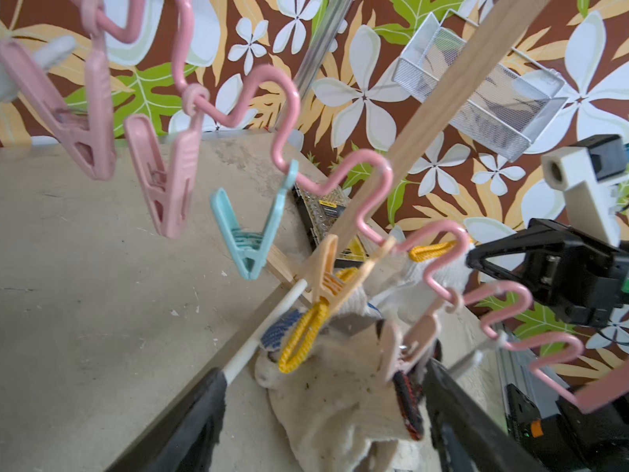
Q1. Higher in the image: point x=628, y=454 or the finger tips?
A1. The finger tips.

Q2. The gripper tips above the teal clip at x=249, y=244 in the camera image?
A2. No.

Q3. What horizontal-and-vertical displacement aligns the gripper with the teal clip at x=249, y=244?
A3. Left by 4.2 centimetres, then up by 1.9 centimetres.

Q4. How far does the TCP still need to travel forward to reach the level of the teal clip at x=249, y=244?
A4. 5.9 centimetres.

